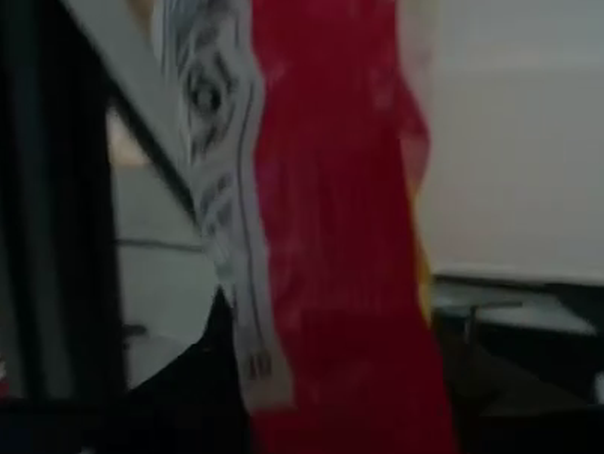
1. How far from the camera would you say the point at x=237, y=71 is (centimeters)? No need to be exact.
6 cm.
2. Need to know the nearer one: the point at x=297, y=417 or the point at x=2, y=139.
Pretty sure it's the point at x=297, y=417.
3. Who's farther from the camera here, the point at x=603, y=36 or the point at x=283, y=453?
It would be the point at x=603, y=36.
